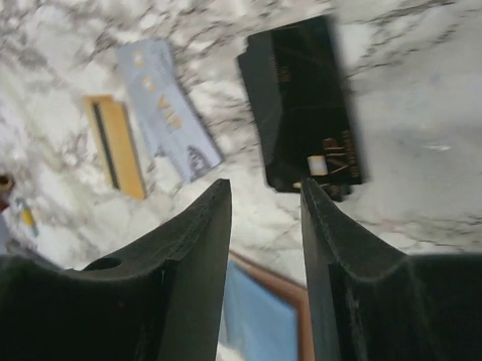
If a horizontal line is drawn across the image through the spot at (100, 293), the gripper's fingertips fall above it.
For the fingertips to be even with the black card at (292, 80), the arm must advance 7 cm.
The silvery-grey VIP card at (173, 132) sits 15 cm from the gripper's fingertips.
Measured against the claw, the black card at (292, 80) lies right.
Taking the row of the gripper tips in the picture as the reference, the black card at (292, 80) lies above it.
